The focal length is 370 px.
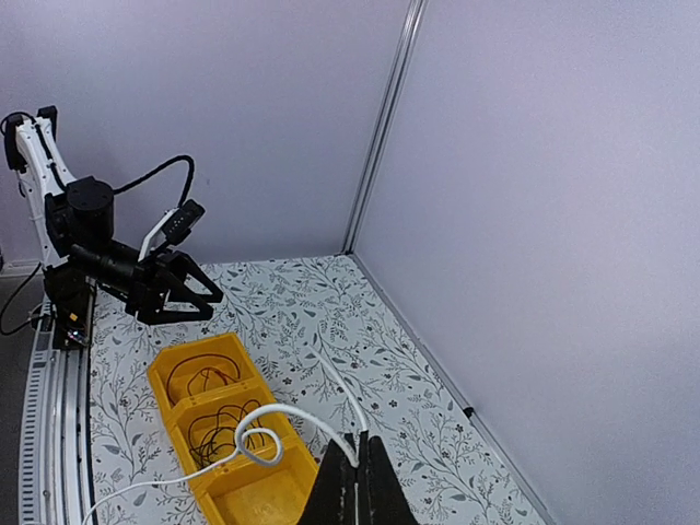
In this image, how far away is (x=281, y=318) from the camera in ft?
2.712

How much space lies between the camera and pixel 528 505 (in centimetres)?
54.1

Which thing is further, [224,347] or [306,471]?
[224,347]

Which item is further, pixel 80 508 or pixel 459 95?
pixel 459 95

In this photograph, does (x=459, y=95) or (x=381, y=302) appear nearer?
(x=459, y=95)

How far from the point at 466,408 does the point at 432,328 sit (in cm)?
20.5

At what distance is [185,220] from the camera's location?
39.7 cm

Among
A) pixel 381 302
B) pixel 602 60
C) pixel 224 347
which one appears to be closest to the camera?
pixel 602 60

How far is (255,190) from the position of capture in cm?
93.0

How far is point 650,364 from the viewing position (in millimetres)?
410

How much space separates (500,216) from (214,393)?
0.587 m

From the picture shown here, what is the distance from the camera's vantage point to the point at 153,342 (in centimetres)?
66.6

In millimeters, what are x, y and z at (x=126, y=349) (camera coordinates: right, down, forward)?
(-444, 177, 631)

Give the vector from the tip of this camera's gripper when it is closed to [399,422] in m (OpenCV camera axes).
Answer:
(0.091, 0.259, 0.569)

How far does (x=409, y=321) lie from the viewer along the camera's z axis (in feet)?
3.021

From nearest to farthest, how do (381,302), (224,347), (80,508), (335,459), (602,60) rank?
(335,459), (80,508), (602,60), (224,347), (381,302)

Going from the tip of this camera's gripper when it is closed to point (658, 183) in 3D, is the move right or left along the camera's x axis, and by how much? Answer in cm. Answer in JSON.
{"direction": "right", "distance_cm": 42.9}

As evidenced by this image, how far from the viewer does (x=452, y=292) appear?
2.579 ft

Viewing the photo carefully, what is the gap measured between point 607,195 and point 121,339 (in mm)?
908

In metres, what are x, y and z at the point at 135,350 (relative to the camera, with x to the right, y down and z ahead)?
(-0.425, 0.178, 0.634)

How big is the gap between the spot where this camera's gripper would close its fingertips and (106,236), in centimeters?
41.3

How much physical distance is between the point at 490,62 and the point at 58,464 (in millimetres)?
1051

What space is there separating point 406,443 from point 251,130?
75.7 centimetres

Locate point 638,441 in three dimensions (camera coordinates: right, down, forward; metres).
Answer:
(0.444, 0.281, 0.411)

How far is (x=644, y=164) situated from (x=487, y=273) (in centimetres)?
36.7

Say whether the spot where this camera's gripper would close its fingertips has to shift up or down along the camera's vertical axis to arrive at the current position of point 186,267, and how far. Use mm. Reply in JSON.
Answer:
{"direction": "up", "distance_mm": 42}

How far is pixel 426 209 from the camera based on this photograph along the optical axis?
2.787 ft
